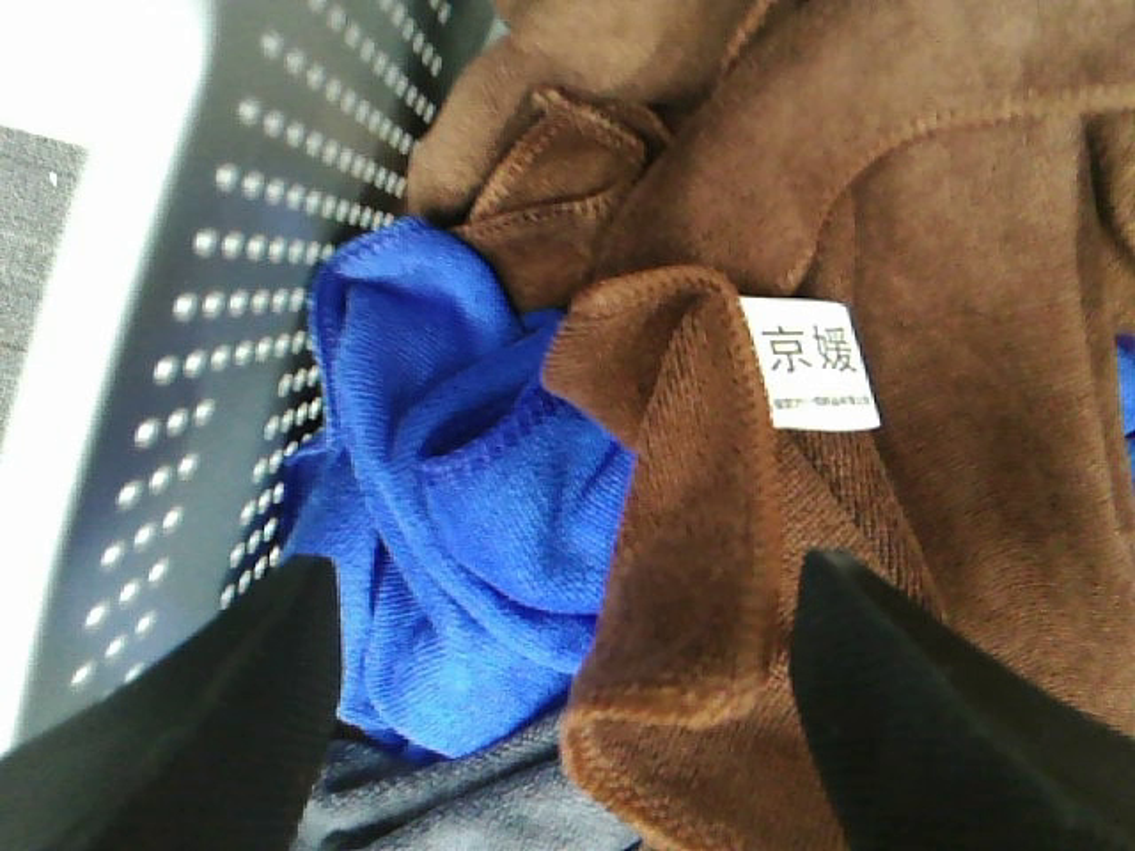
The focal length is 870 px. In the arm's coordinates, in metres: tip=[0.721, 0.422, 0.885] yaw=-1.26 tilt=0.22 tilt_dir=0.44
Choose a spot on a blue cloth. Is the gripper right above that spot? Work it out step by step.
Blue cloth: pixel (461, 461)
Where the gripper would land: (567, 486)
Gap right in the image ≈ -0.020 m
Gap up in the image ≈ 0.009 m
Image right, in the arm's axes = (cos(yaw), sin(yaw)) = (cos(-1.26), sin(-1.26)) = (0.306, -0.952)
Image up, in the arm's axes = (-sin(yaw), cos(yaw)) = (0.952, 0.306)
Move = gap right · image right + gap up · image up = -0.020 · (0.306, -0.952) + 0.009 · (0.952, 0.306) = (0.002, 0.022) m
Target = tip + move = (0.721, 0.422) + (0.002, 0.022) = (0.723, 0.444) m
Distance to move = √(0.002² + 0.022²) = 0.022 m
Lined up (within 0.02 m)? 0.022 ≥ 0.02, so no
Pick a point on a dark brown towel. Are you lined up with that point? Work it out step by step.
Dark brown towel: pixel (869, 197)
Where the gripper would land: (567, 486)
Gap right in the image ≈ 0.062 m
Gap up in the image ≈ 0.063 m
Image right, in the arm's axes = (cos(yaw), sin(yaw)) = (cos(-1.26), sin(-1.26)) = (0.306, -0.952)
Image up, in the arm's axes = (-sin(yaw), cos(yaw)) = (0.952, 0.306)
Move = gap right · image right + gap up · image up = 0.062 · (0.306, -0.952) + 0.063 · (0.952, 0.306) = (0.079, -0.040) m
Target = tip + move = (0.721, 0.422) + (0.079, -0.040) = (0.800, 0.382) m
Distance to move = √(0.079² + (-0.040)²) = 0.089 m
Lined up (within 0.02 m)? 0.089 ≥ 0.02, so no
